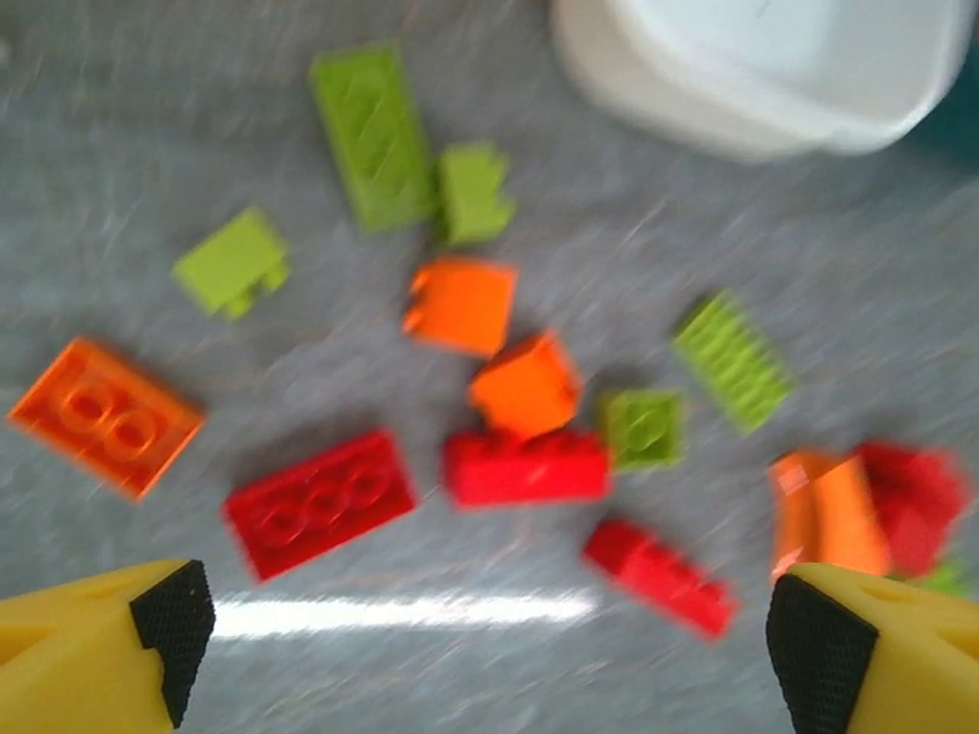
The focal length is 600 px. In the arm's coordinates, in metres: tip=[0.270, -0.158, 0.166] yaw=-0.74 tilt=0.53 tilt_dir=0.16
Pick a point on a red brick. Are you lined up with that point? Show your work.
Red brick: pixel (318, 502)
Where the gripper would land: (367, 448)
Gap right in the picture ≈ -0.018 m
Gap up in the picture ≈ -0.019 m
Picture right, in the arm's axes = (cos(yaw), sin(yaw)) = (cos(-0.74), sin(-0.74)) = (0.738, -0.674)
Picture up, in the arm's axes = (-sin(yaw), cos(yaw)) = (0.674, 0.738)
Move = gap right × picture right + gap up × picture up = -0.018 × (0.738, -0.674) + (-0.019) × (0.674, 0.738) = (-0.026, -0.002) m
New position = tip + move = (0.270, -0.158) + (-0.026, -0.002) = (0.244, -0.160) m
Distance to move = √((-0.026)² + (-0.002)²) = 0.026 m
Lined up (within 0.02 m)? 0.026 ≥ 0.02, so no
